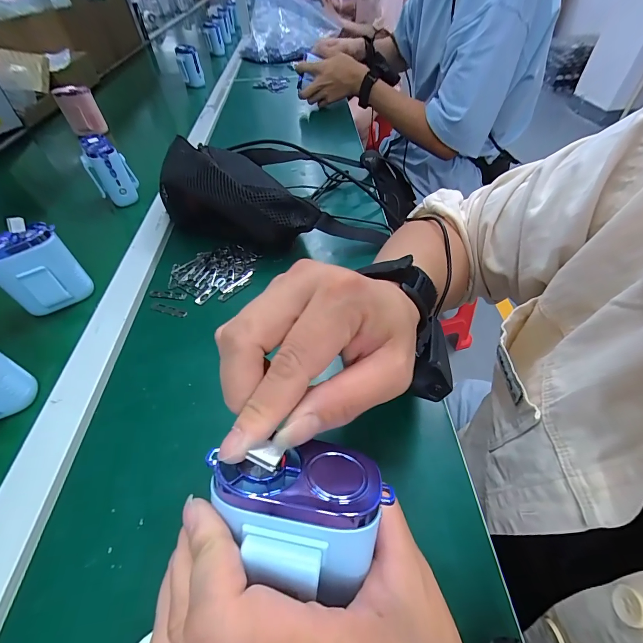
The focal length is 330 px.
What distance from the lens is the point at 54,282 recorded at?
34.0 centimetres

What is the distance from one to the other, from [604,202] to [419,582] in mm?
230

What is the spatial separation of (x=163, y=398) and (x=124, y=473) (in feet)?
0.201

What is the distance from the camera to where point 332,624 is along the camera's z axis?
98mm

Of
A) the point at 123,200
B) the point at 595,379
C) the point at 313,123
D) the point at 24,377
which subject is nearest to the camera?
the point at 595,379

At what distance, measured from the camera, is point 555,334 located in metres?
0.242

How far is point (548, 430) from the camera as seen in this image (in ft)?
0.636

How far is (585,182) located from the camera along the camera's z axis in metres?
0.209

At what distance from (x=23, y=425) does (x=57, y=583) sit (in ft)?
0.473

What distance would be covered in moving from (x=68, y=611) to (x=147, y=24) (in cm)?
222.8

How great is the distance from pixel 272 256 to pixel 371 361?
28.3cm

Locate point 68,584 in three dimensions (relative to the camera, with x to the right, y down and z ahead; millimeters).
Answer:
(-158, 164, 204)

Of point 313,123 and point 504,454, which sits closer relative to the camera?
point 504,454

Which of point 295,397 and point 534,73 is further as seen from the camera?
point 534,73

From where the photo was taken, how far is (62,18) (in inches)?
35.55

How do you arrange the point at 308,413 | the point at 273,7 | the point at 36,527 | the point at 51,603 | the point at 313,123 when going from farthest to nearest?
1. the point at 273,7
2. the point at 313,123
3. the point at 36,527
4. the point at 51,603
5. the point at 308,413

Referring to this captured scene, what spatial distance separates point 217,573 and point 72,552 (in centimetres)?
19.1

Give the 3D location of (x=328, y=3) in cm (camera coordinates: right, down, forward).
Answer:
(2.9, -130.4, 134.6)

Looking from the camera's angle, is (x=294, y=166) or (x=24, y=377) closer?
(x=24, y=377)

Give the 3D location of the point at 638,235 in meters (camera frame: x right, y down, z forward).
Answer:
(0.173, -0.047, 0.179)

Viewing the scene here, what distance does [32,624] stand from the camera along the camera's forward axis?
0.634 ft

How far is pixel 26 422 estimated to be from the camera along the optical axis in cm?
28.9

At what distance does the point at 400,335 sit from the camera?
0.153 metres
